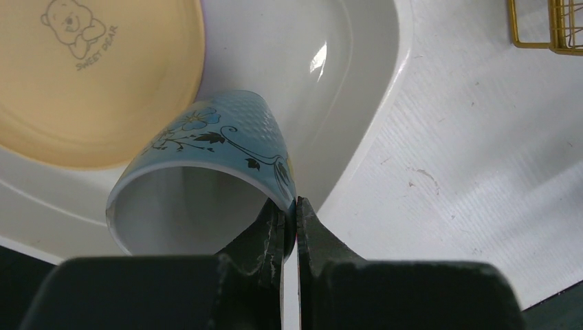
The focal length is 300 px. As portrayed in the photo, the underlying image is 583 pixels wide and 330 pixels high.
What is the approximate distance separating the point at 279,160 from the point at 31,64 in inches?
8.67

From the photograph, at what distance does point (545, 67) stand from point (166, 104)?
0.997 feet

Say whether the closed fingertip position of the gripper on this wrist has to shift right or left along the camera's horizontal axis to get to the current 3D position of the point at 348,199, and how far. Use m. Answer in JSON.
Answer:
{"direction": "right", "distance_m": 0.052}

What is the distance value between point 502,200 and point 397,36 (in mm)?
223

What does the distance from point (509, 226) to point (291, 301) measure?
0.938 feet

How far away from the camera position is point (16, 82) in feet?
0.74

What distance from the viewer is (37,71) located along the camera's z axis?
0.22 meters

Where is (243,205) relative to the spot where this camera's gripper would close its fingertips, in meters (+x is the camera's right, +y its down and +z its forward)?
(-0.029, 0.004, 0.025)

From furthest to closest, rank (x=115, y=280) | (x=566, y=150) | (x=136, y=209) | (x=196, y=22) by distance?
(x=566, y=150), (x=196, y=22), (x=136, y=209), (x=115, y=280)

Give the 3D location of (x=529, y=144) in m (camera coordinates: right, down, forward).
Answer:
(0.210, -0.021, 0.265)

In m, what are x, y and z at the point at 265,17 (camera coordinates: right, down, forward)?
(-0.023, -0.112, 0.221)

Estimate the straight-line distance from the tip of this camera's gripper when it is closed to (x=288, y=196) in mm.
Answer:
24

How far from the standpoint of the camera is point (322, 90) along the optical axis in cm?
24.1

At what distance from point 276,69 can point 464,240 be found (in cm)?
25.6

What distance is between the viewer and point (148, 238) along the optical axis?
143mm

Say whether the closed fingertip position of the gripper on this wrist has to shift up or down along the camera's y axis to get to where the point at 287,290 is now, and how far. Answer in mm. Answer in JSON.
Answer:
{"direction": "down", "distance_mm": 22}

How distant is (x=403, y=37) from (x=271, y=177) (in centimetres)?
10.3

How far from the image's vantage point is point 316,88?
0.789ft

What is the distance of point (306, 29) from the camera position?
224 millimetres

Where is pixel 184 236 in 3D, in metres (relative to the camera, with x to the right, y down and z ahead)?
(-0.060, 0.037, 0.160)

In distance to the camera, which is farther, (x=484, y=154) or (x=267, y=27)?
(x=484, y=154)

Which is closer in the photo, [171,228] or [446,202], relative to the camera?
[171,228]

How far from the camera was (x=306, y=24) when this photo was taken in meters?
0.22

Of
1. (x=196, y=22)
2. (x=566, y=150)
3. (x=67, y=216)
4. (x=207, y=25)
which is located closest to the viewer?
(x=196, y=22)

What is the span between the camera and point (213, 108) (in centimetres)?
14.9

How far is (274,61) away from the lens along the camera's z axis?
233 millimetres

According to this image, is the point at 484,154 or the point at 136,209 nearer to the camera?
the point at 136,209
